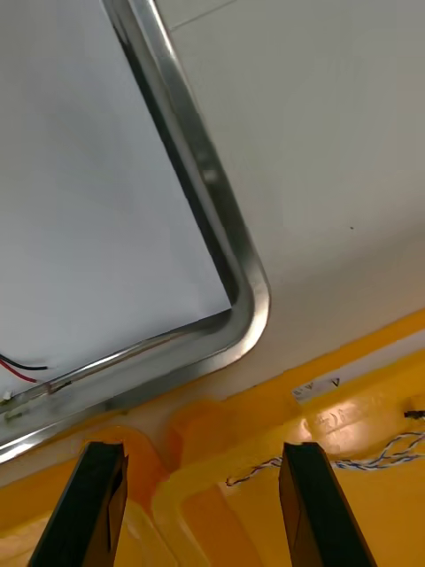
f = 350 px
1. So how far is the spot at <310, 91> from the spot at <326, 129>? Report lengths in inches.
0.9 in
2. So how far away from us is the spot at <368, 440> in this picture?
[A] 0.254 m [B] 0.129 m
[A] 0.254 m
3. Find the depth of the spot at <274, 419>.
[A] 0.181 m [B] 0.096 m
[A] 0.181 m
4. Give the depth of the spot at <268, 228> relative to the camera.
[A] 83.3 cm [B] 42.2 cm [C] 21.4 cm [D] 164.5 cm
[C] 21.4 cm
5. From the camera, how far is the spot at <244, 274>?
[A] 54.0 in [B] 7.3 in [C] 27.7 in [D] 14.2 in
[B] 7.3 in
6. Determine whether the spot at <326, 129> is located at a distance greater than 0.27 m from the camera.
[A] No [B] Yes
[A] No
